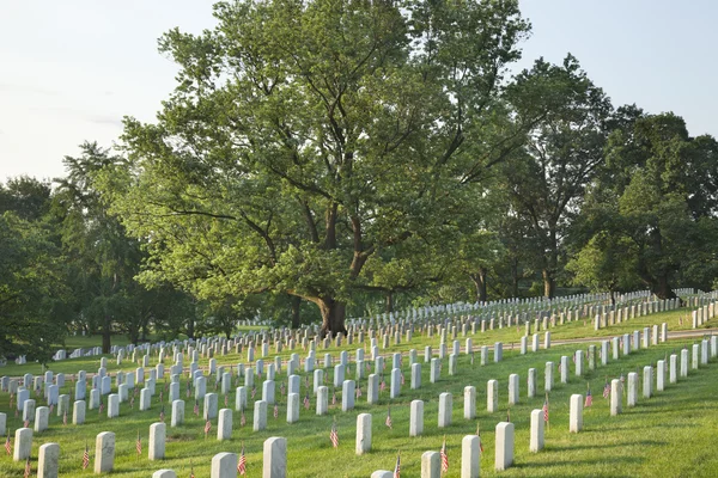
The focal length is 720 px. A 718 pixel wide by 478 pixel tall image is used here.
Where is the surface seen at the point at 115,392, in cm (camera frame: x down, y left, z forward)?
(361, 571, 1683)

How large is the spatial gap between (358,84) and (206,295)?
923 cm

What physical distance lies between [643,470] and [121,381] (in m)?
13.0

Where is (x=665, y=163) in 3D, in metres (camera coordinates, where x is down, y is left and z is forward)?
(-4.69, -18.95, 44.28)

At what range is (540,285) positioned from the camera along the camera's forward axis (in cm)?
5825

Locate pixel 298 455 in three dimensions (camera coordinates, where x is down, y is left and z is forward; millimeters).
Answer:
(2725, 758, 9000)

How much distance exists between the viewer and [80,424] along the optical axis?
13.0 metres

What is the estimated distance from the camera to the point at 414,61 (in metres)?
25.1

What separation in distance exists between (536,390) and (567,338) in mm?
10627

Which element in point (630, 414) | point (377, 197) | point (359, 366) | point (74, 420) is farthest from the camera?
point (377, 197)

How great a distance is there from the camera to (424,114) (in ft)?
79.7

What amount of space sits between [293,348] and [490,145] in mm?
10667

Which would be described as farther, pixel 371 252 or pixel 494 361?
pixel 371 252

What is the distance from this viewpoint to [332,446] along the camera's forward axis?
9.51 metres

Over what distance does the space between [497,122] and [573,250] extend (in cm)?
1378

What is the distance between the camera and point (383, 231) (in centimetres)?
2628

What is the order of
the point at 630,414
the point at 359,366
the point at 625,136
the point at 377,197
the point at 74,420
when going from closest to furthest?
the point at 630,414 < the point at 74,420 < the point at 359,366 < the point at 377,197 < the point at 625,136

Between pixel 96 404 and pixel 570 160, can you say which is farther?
pixel 570 160

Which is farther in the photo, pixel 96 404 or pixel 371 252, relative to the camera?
pixel 371 252

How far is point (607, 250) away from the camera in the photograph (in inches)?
1451

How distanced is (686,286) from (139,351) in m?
45.1

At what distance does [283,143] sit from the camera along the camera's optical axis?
84.7ft

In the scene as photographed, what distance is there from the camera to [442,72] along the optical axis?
25406 mm
